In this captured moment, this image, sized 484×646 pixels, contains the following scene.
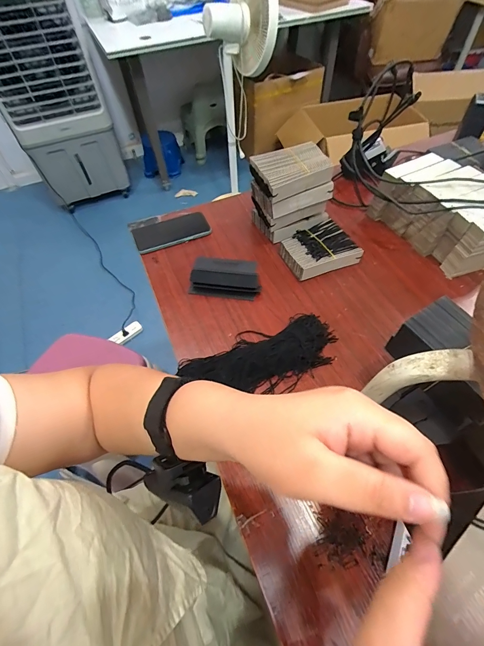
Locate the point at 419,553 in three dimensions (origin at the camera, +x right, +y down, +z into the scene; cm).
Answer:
(8.8, 11.5, 15.7)

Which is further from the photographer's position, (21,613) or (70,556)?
(70,556)

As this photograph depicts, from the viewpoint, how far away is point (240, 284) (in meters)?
0.583

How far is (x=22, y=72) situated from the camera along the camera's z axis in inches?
60.23

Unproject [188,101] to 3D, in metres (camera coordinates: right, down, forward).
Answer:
(-0.342, -1.401, 1.993)

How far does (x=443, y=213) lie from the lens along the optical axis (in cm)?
55.6

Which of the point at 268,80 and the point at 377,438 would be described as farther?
the point at 268,80

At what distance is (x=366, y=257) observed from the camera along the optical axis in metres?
0.632

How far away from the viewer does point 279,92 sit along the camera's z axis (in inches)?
71.27

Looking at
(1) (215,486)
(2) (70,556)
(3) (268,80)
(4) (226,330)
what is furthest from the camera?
(3) (268,80)

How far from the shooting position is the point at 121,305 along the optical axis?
7.066 feet

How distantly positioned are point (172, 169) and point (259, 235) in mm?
1780

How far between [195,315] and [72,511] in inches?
14.76

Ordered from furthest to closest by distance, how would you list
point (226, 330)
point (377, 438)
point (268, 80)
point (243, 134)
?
point (268, 80) → point (243, 134) → point (226, 330) → point (377, 438)

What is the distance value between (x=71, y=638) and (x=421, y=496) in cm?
20.8

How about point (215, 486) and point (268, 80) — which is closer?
point (215, 486)

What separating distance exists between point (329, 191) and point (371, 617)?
60.9 cm

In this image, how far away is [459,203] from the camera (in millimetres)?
553

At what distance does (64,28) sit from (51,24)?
0.049 meters

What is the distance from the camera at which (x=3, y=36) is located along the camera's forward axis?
55.96 inches

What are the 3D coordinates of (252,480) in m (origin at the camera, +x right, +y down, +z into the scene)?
(0.014, 0.204, 0.407)

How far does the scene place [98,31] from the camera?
1796 mm

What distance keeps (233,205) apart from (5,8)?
162.0cm
